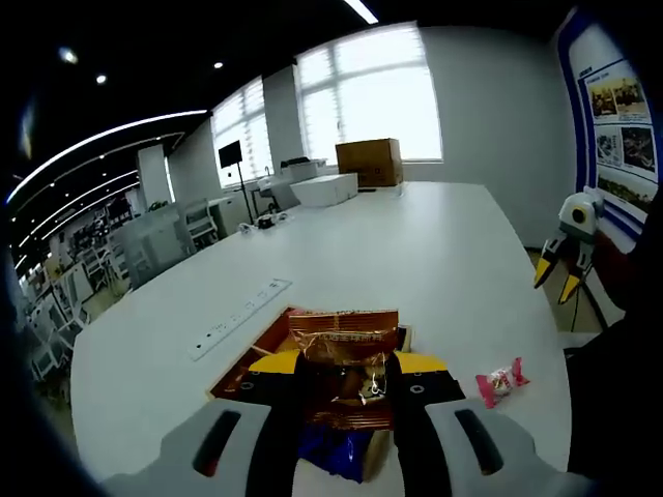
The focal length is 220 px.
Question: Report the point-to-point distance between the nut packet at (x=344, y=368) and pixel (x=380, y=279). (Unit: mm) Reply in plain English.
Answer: Just about 367 mm.

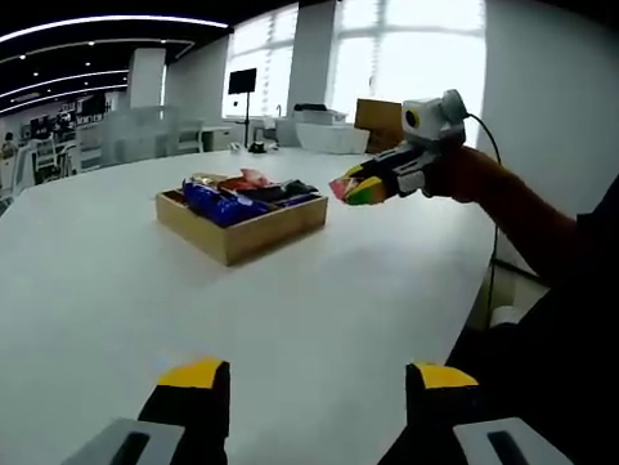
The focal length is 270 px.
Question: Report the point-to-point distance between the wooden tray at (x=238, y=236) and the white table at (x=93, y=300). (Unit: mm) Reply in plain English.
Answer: Just about 183 mm.

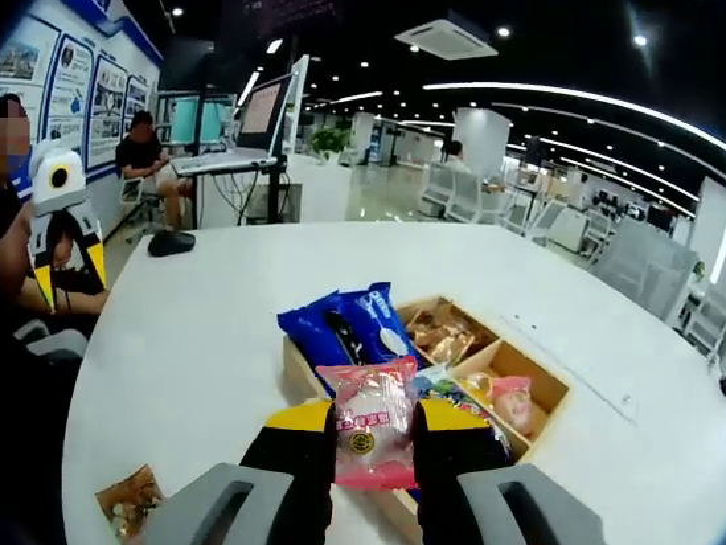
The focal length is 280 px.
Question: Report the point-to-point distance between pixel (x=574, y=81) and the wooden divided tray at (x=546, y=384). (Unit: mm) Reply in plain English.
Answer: Just about 4267 mm.

